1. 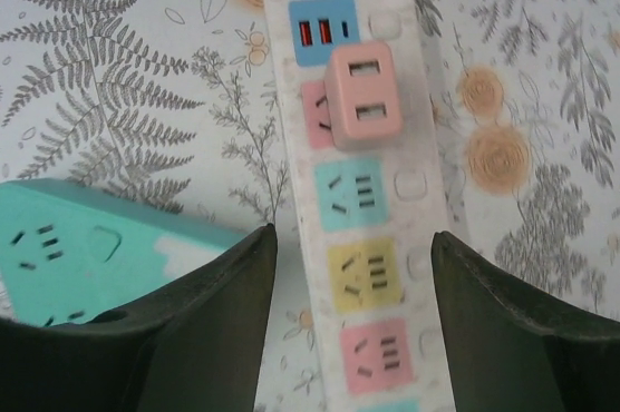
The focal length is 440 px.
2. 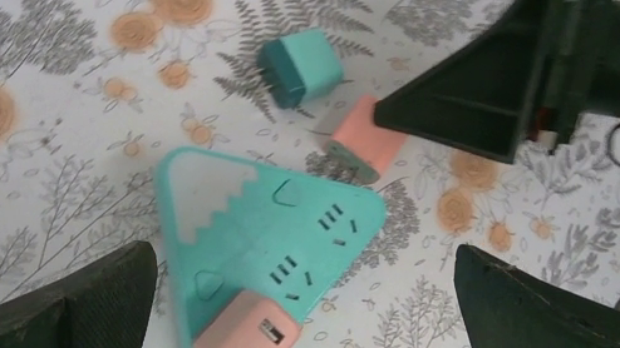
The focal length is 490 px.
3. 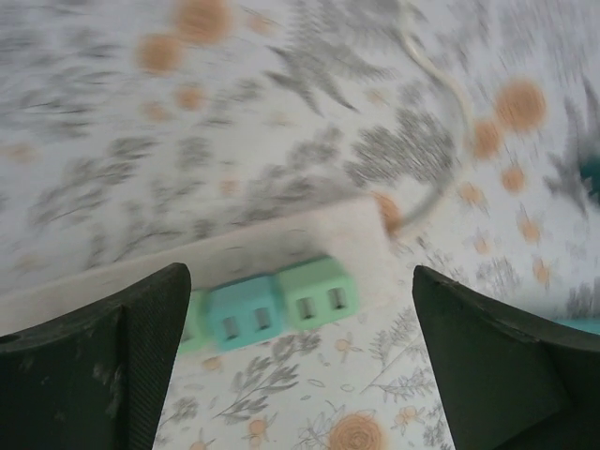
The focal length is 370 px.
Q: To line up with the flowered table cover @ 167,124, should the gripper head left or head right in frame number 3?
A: left
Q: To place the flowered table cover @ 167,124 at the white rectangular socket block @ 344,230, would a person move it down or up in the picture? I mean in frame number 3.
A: down
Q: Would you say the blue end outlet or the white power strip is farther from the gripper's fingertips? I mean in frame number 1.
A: the blue end outlet
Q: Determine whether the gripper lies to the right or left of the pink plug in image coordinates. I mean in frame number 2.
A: right
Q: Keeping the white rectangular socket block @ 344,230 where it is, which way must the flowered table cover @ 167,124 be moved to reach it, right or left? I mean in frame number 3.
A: right
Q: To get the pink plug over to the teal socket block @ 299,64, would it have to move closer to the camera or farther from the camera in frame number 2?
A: farther
